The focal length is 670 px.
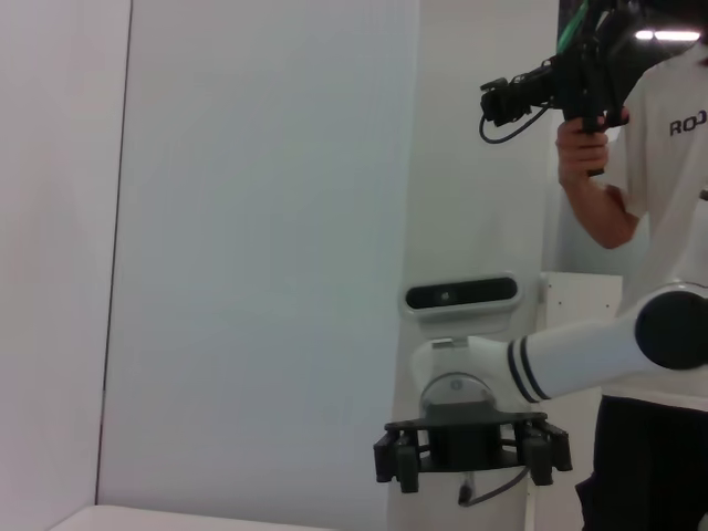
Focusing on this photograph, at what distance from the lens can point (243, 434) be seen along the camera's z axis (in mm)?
881

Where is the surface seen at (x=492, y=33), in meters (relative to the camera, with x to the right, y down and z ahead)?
(0.406, -0.654, 1.888)

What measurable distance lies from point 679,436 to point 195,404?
67.7 cm

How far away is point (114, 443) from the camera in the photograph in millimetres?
889

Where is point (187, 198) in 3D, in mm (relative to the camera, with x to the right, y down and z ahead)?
(-213, -94, 906)

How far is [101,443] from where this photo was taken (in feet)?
2.926

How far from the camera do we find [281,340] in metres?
0.886

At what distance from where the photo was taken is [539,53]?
1.881m

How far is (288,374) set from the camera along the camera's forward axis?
34.73 inches

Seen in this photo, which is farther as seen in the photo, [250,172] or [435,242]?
[435,242]

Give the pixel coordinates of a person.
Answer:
(653,133)

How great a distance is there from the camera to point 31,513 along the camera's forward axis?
74.5cm

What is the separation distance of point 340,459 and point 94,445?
0.318 m

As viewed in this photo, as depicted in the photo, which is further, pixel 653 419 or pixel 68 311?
pixel 653 419

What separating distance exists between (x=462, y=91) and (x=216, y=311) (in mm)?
1224

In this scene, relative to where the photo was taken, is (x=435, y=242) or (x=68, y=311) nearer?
(x=68, y=311)

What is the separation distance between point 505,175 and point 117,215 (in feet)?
3.864

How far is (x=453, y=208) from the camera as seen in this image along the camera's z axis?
5.944ft
